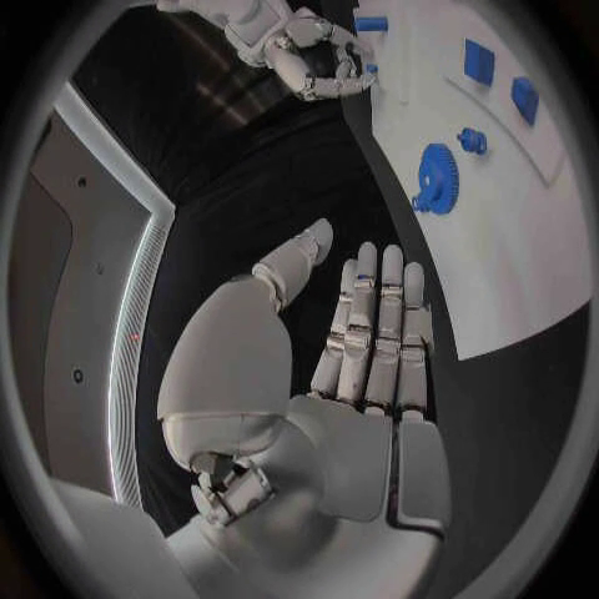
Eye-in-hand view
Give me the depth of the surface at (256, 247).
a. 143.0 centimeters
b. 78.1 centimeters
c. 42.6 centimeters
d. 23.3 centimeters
b

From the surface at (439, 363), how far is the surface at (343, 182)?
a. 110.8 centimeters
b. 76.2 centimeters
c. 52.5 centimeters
b

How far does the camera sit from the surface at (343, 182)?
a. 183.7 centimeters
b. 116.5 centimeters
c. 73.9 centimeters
c

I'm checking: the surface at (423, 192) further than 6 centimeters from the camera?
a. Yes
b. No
a

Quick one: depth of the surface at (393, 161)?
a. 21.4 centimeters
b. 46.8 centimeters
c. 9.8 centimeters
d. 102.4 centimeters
a

